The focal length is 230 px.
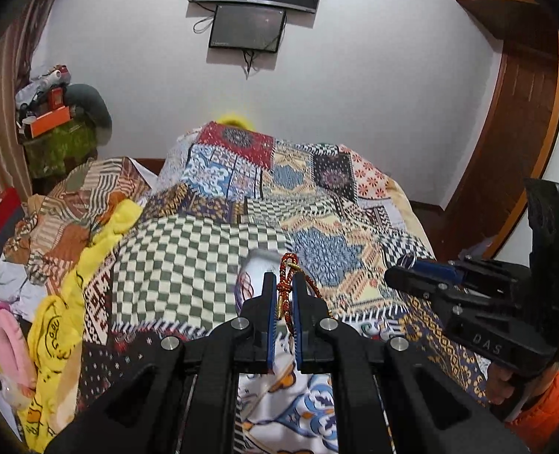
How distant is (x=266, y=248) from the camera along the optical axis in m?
0.338

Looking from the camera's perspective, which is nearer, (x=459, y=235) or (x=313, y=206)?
(x=313, y=206)

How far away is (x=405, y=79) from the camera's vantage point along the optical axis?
1150 mm

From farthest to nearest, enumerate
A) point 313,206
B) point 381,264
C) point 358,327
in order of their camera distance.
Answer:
point 313,206
point 381,264
point 358,327

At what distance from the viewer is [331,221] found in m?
0.433

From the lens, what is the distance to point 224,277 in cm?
29.3

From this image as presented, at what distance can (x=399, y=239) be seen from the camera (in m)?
0.448

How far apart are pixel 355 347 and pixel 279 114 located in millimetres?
1445

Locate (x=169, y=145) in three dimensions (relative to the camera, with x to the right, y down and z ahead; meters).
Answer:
(-0.745, -0.543, 1.334)

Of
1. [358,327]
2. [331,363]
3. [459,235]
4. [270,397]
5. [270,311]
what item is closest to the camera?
[331,363]

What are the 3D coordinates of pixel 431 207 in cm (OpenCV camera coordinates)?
(151.5, -18.5, 191.5)

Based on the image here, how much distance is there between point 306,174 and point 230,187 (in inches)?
11.44

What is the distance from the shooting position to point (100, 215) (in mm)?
633

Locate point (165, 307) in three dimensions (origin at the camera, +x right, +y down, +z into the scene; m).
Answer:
(-0.132, 0.092, 0.227)

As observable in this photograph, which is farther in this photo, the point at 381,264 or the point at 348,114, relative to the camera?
the point at 348,114

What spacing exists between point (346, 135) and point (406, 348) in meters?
1.580

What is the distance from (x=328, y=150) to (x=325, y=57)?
31.28 inches

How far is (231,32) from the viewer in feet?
2.878

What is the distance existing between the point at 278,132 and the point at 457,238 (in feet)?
5.745

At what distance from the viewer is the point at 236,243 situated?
12.88 inches

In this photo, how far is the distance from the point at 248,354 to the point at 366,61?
158.6cm

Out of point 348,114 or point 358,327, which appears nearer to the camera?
point 358,327

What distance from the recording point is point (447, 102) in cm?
123.3
